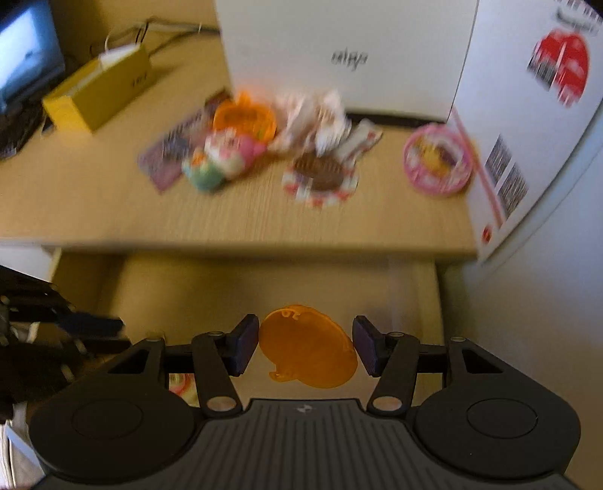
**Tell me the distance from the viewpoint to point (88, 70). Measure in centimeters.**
40.2

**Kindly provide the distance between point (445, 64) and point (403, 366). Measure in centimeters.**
24.0

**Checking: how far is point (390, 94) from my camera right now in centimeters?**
21.9

